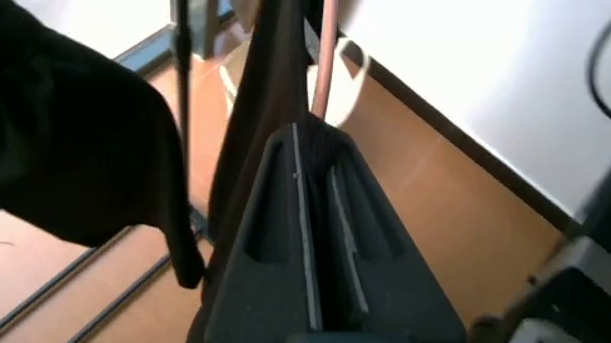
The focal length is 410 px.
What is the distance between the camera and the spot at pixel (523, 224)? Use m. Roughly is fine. ~1.56 m
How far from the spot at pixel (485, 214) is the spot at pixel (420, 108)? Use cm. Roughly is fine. ~48 cm
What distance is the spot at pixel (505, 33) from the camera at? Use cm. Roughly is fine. ~128 cm
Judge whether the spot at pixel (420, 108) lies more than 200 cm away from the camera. no
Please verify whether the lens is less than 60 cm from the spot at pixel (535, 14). no
